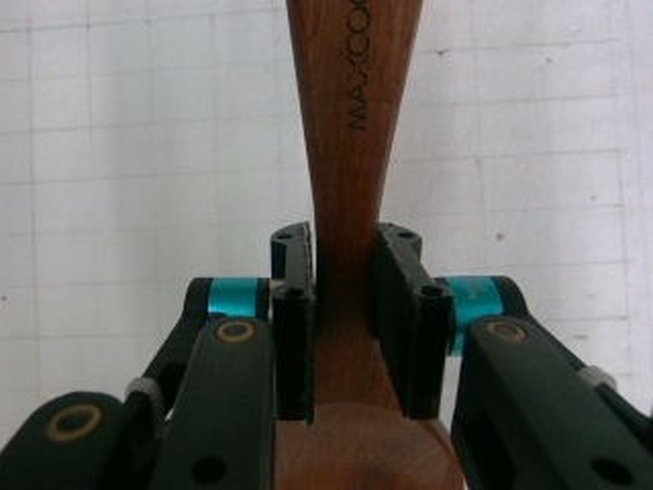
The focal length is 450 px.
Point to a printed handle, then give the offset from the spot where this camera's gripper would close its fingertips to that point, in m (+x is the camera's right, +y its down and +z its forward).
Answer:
(354,113), offset (0.004, -0.028, -0.040)

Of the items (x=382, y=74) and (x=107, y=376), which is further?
(x=107, y=376)

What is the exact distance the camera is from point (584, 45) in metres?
0.160

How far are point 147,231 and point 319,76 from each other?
0.113 meters

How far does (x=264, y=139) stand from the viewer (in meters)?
0.160

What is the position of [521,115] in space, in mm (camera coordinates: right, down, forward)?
(68, -45, 160)

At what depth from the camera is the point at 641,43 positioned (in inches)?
6.31

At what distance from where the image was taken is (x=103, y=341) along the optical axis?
160 mm

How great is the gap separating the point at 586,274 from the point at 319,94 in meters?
0.130

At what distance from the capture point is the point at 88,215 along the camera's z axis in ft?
0.527

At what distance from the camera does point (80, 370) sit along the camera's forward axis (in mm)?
159

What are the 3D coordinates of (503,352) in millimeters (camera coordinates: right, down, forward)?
(25, 15, 65)

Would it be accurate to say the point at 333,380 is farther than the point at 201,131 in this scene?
No

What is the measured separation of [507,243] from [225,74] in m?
0.118

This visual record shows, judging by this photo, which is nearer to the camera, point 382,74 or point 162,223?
point 382,74

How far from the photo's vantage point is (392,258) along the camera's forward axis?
79 millimetres

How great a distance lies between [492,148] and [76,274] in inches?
6.25

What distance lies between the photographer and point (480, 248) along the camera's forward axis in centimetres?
15.9
